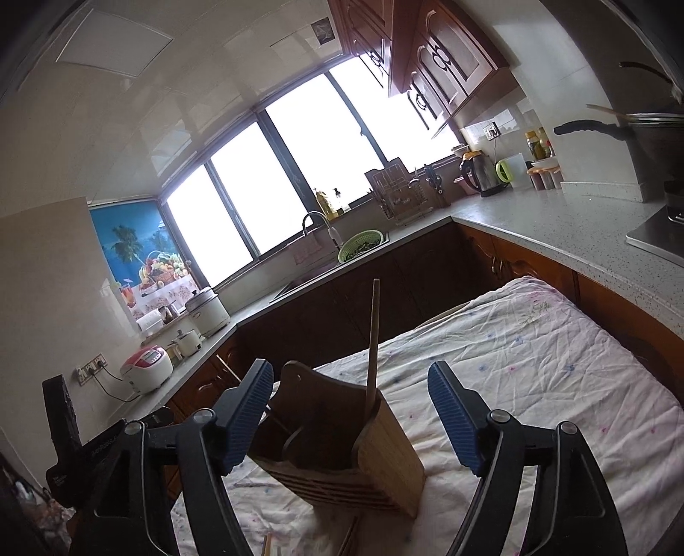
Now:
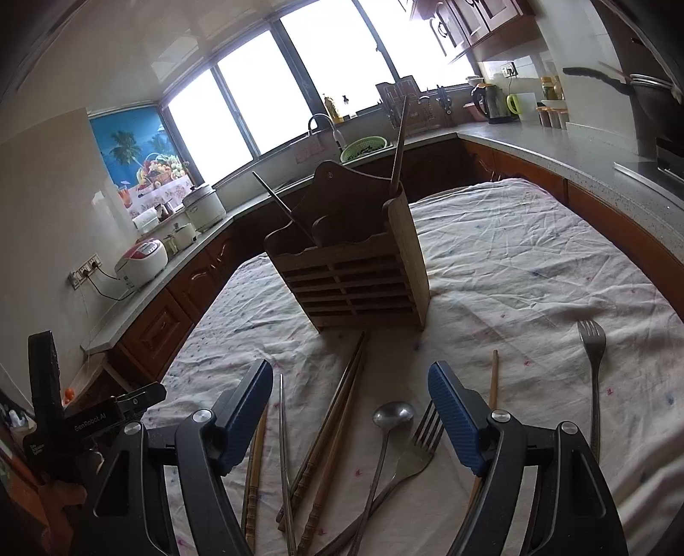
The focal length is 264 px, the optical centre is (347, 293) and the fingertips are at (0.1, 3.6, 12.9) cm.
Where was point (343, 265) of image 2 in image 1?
[322, 482]
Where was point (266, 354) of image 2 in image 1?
[263, 520]
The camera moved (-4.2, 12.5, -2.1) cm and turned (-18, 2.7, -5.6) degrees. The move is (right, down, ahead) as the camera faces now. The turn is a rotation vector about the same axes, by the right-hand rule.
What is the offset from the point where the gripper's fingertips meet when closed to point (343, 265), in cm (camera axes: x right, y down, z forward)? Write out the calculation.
Same point in image 1: (322, 482)
Lens distortion: too large to triangulate
Estimated depth: about 25.5 cm
Right of the camera = (x - centre x) * depth / focal length = (343 - 347) * 25.5 / 264 = -0.4 cm
Down from the camera = (y - centre y) * depth / focal length = (265 - 293) * 25.5 / 264 = -2.7 cm
Offset = (right, down, depth) - fingertips = (-0.4, -2.7, 25.5) - (0.1, 3.6, 12.9) = (-0.5, -6.3, 12.6) cm
If I closed now, would that point be between the fingertips? no
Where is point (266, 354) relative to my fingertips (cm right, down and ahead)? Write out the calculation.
Same point in image 1: (263, 520)
Lens distortion: too large to triangulate
Estimated depth: about 34.4 cm
Right of the camera: about -11.2 cm
Down from the camera: about 8.3 cm
Offset = (right, down, depth) - fingertips = (-11.2, 8.3, 34.4) - (0.1, 3.6, 12.9) = (-11.3, 4.7, 21.5) cm
If I closed now, would that point be between the fingertips? no
